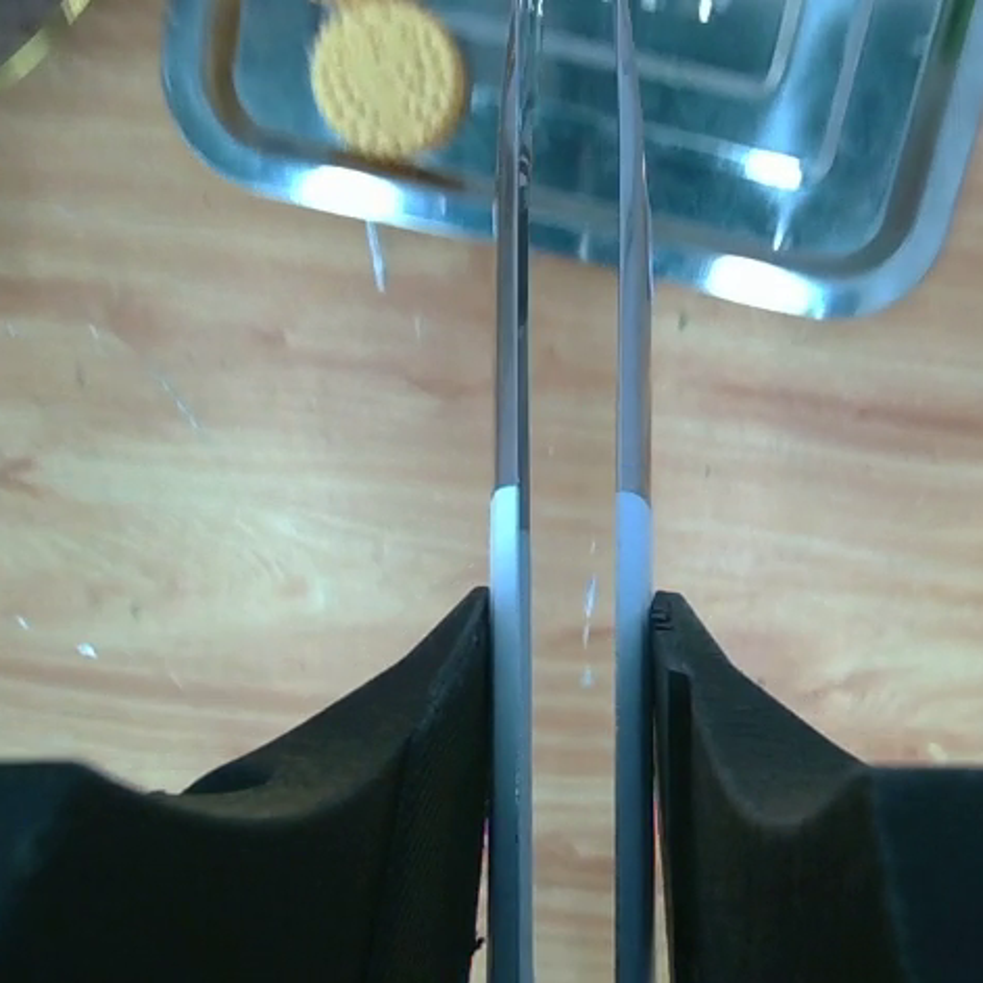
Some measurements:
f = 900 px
I need to line up with the tray at pixel 810,94. How far sideways?
6.9 cm to the right
would 40 cm of forward travel leave the gripper short of the tray at pixel 810,94
Reply YES or NO.
NO
